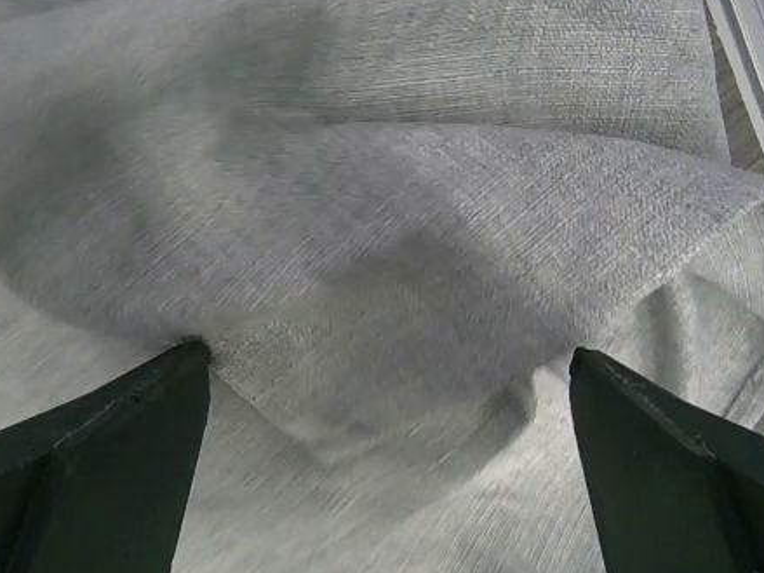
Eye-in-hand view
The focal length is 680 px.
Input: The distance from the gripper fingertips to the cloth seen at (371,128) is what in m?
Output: Approx. 0.053 meters
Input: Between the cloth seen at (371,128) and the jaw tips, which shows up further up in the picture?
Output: The cloth seen at (371,128)
